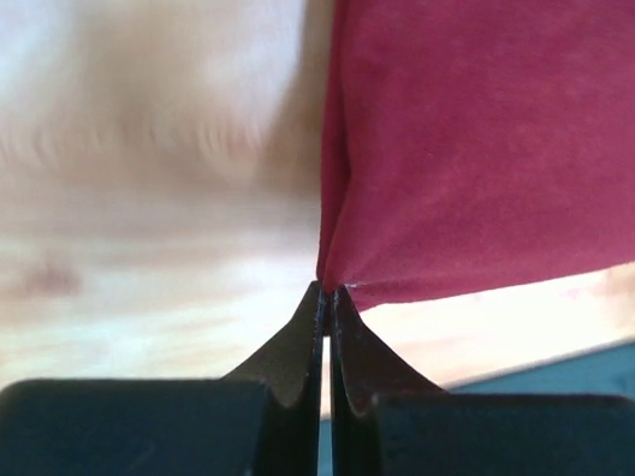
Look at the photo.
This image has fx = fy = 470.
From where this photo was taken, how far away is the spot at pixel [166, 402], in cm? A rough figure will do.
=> 3
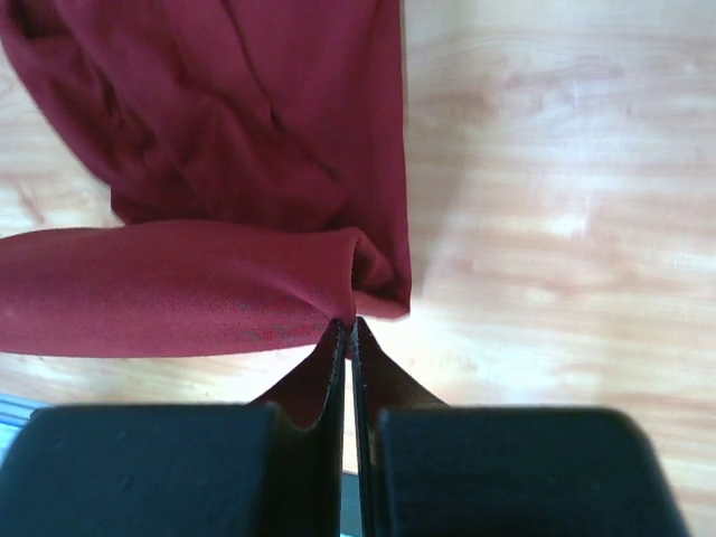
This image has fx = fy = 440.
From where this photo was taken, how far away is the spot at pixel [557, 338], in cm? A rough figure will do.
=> 29
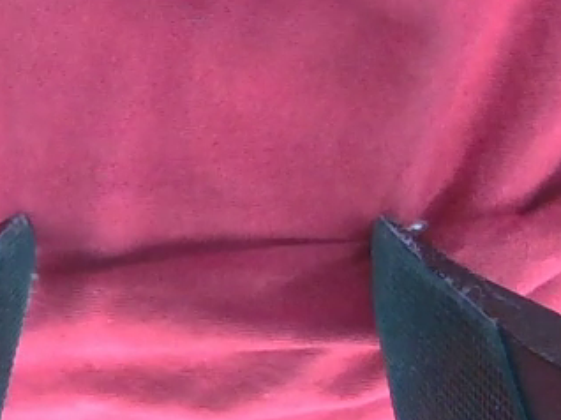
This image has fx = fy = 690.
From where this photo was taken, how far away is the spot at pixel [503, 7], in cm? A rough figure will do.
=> 12
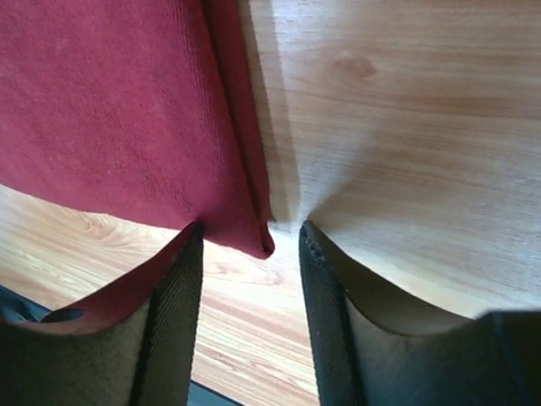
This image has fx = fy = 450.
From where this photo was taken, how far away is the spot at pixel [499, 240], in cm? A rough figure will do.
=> 12
